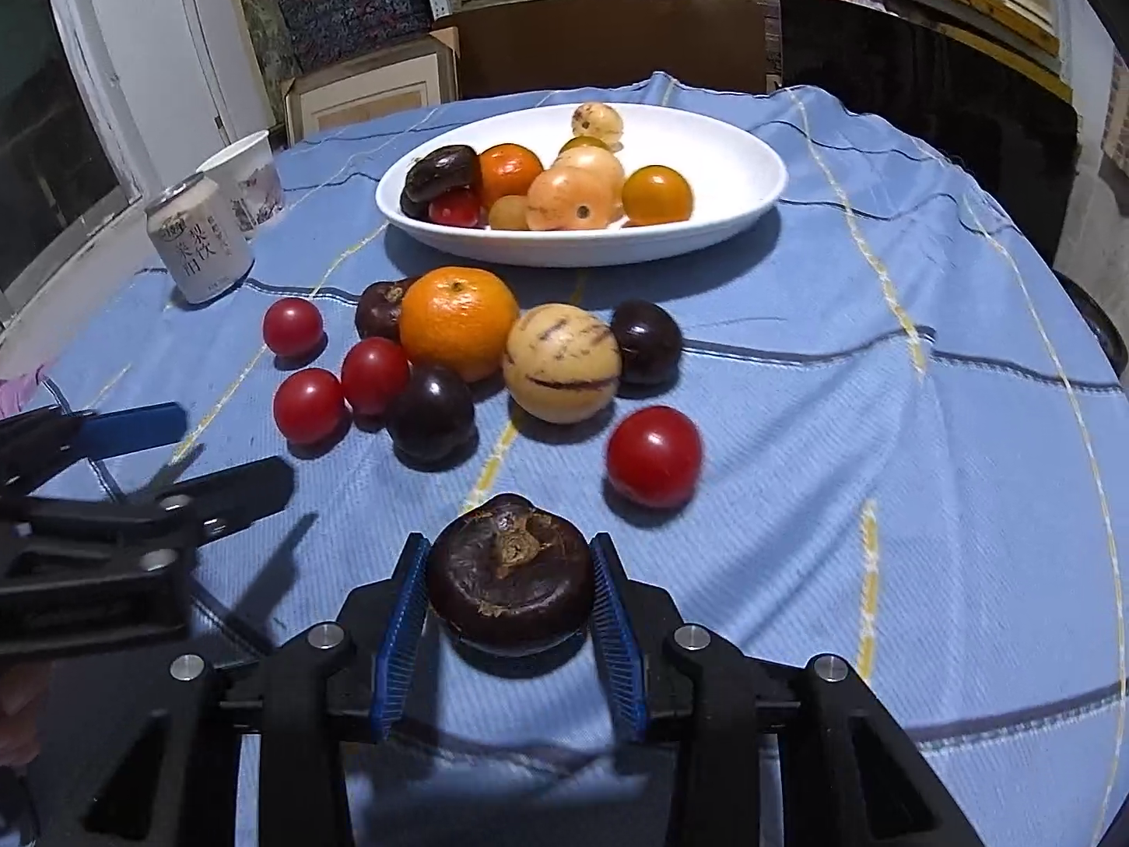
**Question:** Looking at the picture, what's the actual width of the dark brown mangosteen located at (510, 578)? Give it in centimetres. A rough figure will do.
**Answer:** 4 centimetres.

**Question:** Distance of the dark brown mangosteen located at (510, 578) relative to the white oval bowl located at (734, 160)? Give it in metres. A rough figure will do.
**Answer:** 0.31 metres.

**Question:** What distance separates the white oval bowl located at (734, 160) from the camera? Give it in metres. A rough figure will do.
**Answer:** 0.26 metres.

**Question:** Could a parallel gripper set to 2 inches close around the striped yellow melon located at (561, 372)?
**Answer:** Yes.

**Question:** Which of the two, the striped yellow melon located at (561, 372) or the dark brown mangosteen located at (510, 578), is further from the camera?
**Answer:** The striped yellow melon.

